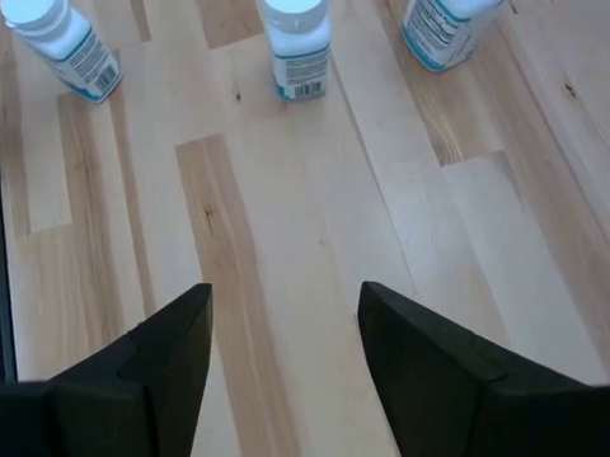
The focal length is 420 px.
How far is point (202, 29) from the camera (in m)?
0.334
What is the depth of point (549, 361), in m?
0.242
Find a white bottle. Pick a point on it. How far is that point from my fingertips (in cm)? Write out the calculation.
Where the fingertips would meet: at (289, 302), depth: about 10.9 cm
White bottle: at (292, 20), depth: about 23.4 cm
Ahead = object depth - fingertip depth = 23.4 - 10.9 = 12.5 cm
Right of the fingertips: about 1.4 cm
Down from the fingertips: about -13.8 cm
Straight-line distance = sqrt(ahead^2 + right^2 + down^2) = sqrt(12.5^2 + 1.4^2 + (-13.8)^2) = 18.7 cm
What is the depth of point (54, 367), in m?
0.279
